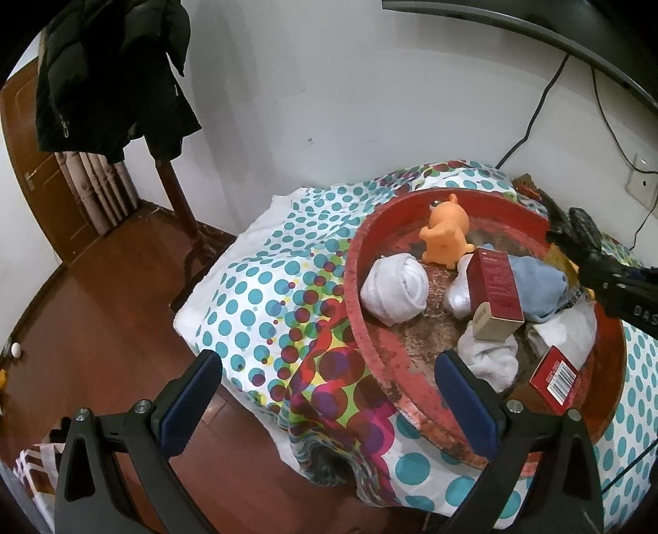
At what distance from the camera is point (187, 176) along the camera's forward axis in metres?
1.008

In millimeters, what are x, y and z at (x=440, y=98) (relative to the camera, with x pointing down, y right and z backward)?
(-335, 210, -350)

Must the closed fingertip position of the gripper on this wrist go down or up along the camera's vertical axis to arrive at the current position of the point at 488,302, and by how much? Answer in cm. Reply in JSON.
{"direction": "up", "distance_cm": 1.9}

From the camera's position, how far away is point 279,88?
1.616 ft

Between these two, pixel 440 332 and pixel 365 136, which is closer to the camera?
pixel 440 332

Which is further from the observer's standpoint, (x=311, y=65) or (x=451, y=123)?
(x=311, y=65)

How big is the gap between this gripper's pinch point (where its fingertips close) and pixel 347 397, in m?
0.066

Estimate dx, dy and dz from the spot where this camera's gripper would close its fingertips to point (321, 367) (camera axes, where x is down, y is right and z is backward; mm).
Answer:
(34, -5, -56)

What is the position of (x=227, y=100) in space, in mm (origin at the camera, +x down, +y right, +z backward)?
(-545, -310, -592)

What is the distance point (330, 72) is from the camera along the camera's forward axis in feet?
1.356

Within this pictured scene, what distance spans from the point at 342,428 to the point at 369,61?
578mm

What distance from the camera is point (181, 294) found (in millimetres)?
455

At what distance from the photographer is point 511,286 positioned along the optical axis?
142 millimetres

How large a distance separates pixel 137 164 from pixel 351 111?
1765mm

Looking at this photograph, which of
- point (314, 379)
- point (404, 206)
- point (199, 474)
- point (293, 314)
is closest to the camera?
point (314, 379)

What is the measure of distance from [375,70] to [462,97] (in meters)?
0.177

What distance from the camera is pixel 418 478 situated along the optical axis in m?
0.122

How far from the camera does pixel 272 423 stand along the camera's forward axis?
51.3 centimetres

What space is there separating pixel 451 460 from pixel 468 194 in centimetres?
30.6

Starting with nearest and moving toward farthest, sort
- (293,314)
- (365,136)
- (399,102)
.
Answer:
(293,314) < (399,102) < (365,136)

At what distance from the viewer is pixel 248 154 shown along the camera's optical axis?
2.344ft

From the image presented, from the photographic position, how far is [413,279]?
18.0 centimetres

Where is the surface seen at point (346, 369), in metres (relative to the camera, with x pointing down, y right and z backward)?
(0.070, 0.014, -0.184)

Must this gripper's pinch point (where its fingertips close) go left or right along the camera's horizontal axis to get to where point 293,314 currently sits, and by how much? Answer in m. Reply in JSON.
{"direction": "left", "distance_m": 0.051}

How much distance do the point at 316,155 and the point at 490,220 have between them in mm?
460

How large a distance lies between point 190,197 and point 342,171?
3.095ft

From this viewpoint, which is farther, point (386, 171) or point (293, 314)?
point (386, 171)
